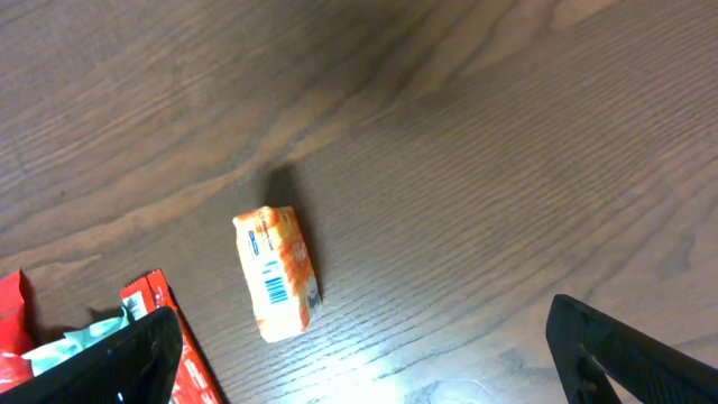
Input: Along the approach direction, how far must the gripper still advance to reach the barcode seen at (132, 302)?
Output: Around 14 cm.
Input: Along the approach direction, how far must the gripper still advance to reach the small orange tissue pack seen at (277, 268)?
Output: Around 10 cm.
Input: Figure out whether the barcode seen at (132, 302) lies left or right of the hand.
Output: Left.
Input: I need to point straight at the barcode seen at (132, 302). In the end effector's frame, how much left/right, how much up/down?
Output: 16 cm to the left, then 11 cm down.
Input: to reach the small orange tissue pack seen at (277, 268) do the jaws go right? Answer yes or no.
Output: No.
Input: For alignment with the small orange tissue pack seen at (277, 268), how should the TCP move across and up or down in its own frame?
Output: 4 cm to the left, then 5 cm down.
